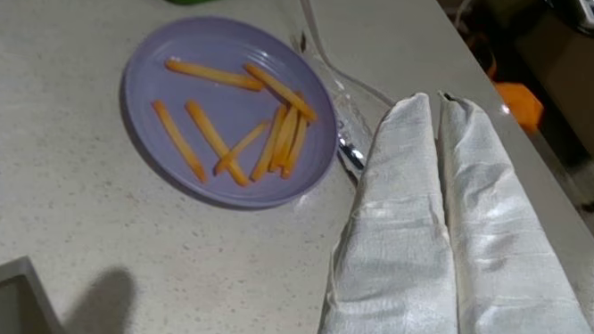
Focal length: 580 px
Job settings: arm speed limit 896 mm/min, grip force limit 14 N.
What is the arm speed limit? The arm speed limit is 896 mm/min.
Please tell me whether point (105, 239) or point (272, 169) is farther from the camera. point (272, 169)
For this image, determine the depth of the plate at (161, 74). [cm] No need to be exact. 50
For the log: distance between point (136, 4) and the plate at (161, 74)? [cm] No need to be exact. 8
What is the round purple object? It is a plate.
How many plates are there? There is one plate.
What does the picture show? A round purple plate of orange-yellow sticks that look like fries sits on a pale speckled counter, with two silvery-white wrapped gripper fingers reaching in from the lower right.
